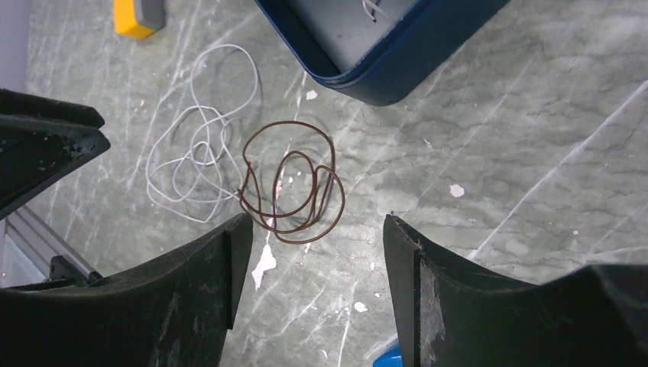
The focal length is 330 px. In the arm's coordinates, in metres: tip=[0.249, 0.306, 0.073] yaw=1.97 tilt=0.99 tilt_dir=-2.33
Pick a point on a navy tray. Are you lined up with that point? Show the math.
Navy tray: at (403, 46)
Where the gripper would land if lowered straight down: (375, 212)
Offset right in the picture ≈ 0.035 m
Offset up in the picture ≈ 0.076 m
Picture right, in the arm's axes = (cos(yaw), sin(yaw)) = (cos(1.97), sin(1.97)) = (-0.389, 0.921)
Picture up, in the arm's axes = (-sin(yaw), cos(yaw)) = (-0.921, -0.389)
Move = offset right × picture right + offset up × picture up = 0.035 × (-0.389, 0.921) + 0.076 × (-0.921, -0.389) = (-0.084, 0.003) m
Target = tip + move = (0.249, 0.306) + (-0.084, 0.003) = (0.165, 0.309) m
Distance to move = √((-0.084)² + 0.003²) = 0.084 m
Lined up (within 0.02 m)? 0.084 ≥ 0.02, so no
